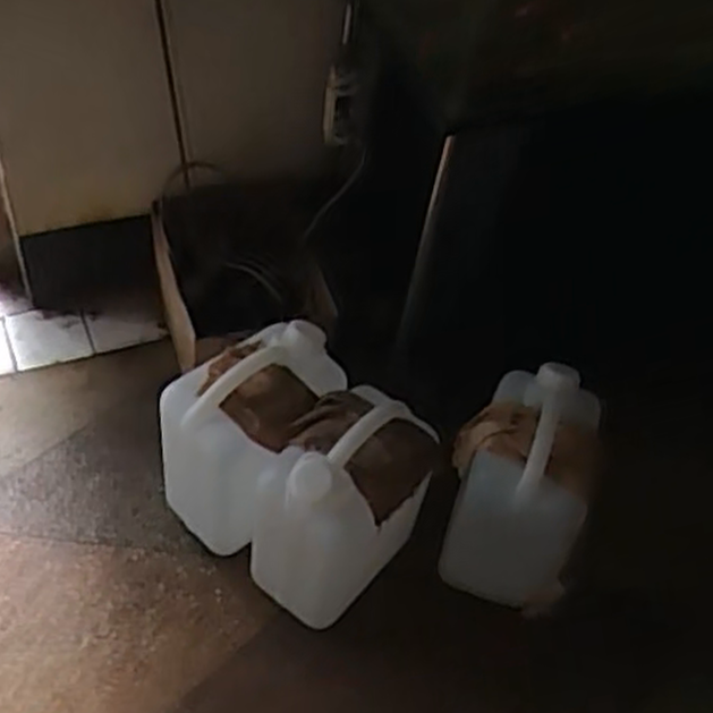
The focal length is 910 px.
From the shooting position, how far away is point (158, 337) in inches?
79.01

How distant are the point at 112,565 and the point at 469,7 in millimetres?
1105

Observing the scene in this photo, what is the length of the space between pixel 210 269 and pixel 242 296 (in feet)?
0.29

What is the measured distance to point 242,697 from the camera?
1.50 m

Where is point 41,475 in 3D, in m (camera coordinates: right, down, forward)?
(-0.600, 0.228, 1.732)

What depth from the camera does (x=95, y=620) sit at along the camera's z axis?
153.9 centimetres

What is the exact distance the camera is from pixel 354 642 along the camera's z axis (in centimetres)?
155.8

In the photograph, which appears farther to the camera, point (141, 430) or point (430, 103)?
point (141, 430)

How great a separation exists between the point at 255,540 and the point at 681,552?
2.609ft

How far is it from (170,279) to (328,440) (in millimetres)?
651

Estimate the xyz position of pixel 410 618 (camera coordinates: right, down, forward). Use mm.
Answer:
(96, 462, 1573)

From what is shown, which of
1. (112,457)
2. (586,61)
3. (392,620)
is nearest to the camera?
(586,61)

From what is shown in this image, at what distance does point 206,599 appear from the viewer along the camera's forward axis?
1597mm

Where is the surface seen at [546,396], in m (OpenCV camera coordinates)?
(0.319, 0.067, 1.511)

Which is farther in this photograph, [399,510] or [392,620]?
[392,620]

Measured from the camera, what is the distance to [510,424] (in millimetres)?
1467

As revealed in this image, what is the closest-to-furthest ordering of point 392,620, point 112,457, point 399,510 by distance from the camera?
point 399,510 → point 392,620 → point 112,457

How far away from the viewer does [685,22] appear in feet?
4.47

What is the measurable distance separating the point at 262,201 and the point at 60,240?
1.370ft

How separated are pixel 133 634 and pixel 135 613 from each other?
38 millimetres

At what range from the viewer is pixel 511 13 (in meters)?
1.28

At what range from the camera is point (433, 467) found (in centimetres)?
143.8

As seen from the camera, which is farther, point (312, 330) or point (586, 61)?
point (312, 330)
